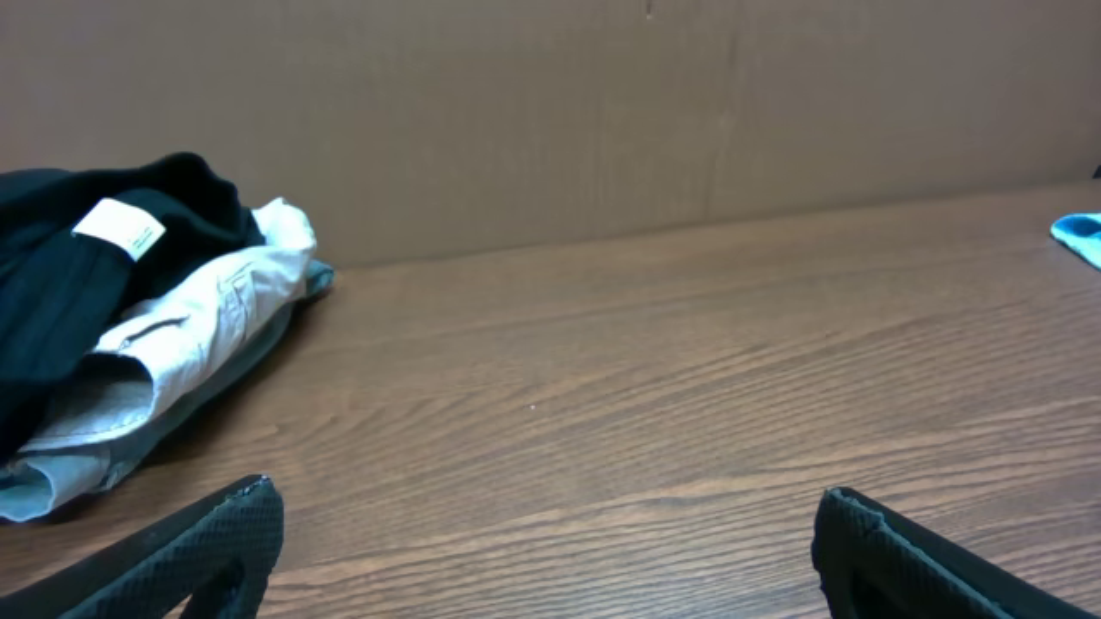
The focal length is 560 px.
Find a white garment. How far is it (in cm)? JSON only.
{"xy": [181, 332], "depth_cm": 30.8}
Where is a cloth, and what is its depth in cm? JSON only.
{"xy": [47, 478], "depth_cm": 28.8}
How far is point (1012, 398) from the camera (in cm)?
38.5
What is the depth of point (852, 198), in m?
0.73
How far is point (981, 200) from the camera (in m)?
0.73
